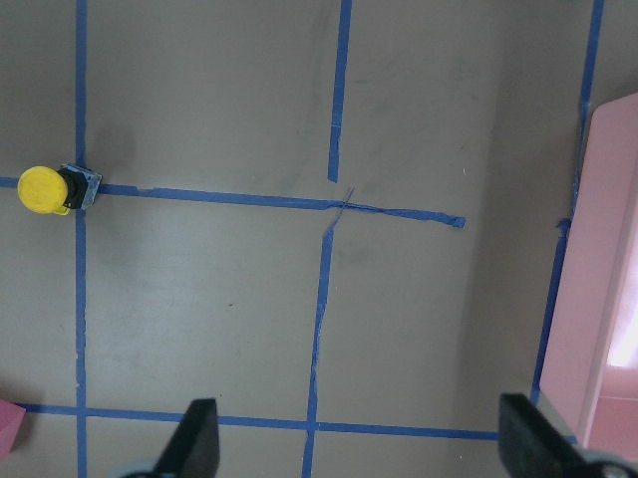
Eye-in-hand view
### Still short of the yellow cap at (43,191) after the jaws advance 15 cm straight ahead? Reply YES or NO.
YES

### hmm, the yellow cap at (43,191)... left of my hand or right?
left

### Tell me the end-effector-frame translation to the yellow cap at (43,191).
left 23.6 cm; up 7.5 cm; forward 21.5 cm

